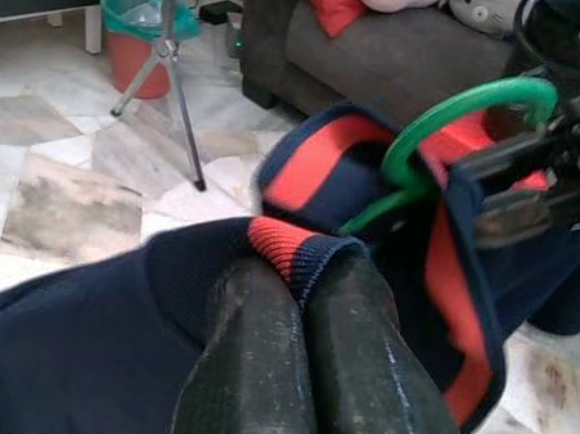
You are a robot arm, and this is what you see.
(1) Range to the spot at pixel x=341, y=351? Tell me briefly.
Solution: That's 6.3 cm.
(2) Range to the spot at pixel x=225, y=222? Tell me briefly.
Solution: That's 10.5 cm.
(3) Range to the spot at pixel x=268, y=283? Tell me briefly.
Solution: That's 7.5 cm.
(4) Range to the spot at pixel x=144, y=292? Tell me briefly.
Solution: That's 13.0 cm.
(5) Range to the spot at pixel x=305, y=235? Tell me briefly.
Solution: That's 8.5 cm.
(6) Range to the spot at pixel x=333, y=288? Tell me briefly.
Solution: That's 7.4 cm.
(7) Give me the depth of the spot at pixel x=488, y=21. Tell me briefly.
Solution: Depth: 139.0 cm.
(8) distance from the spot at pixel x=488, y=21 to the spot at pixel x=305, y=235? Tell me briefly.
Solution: I get 148.6 cm.
